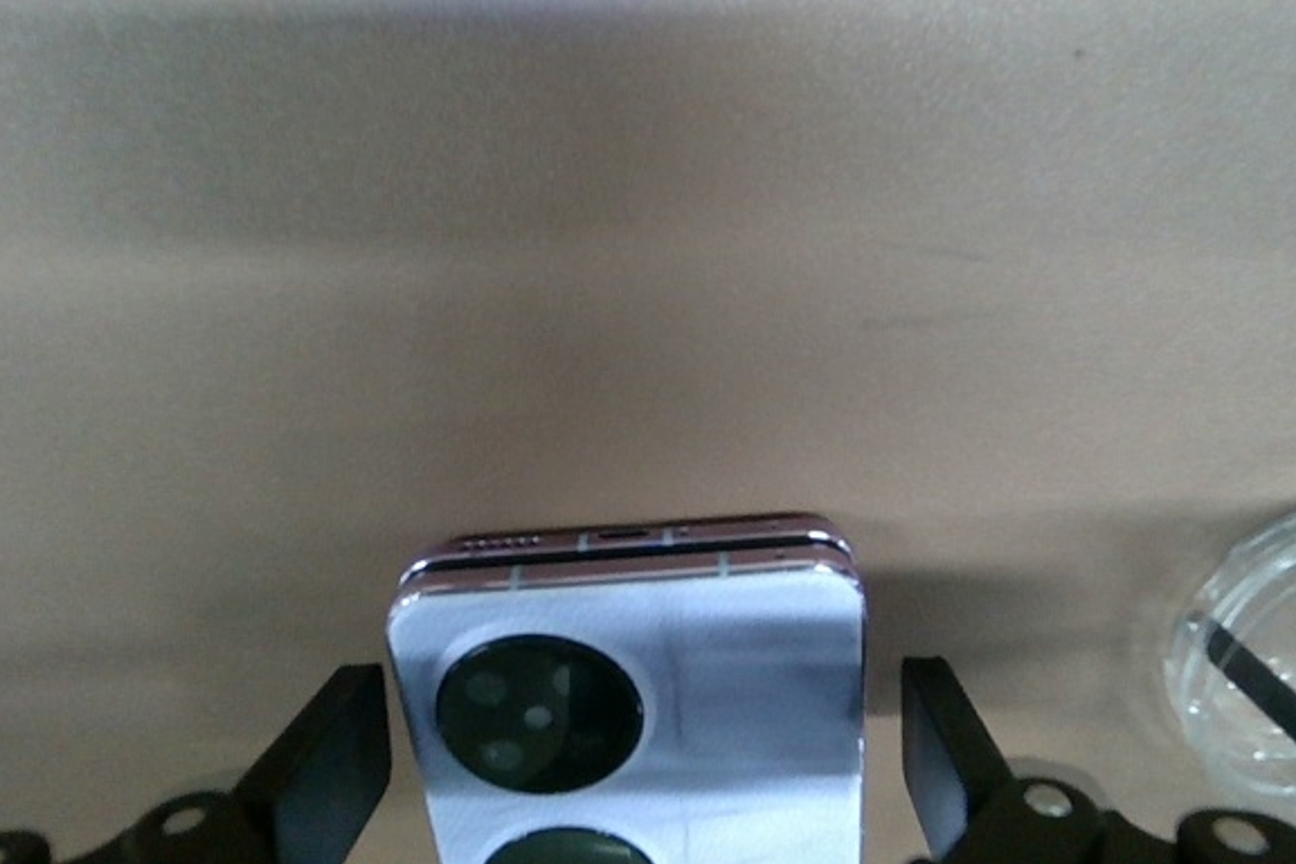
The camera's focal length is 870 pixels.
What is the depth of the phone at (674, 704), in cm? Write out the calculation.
Real size ~ 7.2 cm
Edge pixels: (403, 704), (862, 704)
Size in pixels = 862 - 403 = 459 px
Depth = focal length * real size / size in pixels = 870 * 7.2 / 459 = 13.6 cm
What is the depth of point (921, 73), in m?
0.117
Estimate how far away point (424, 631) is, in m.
0.130
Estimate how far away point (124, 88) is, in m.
0.114
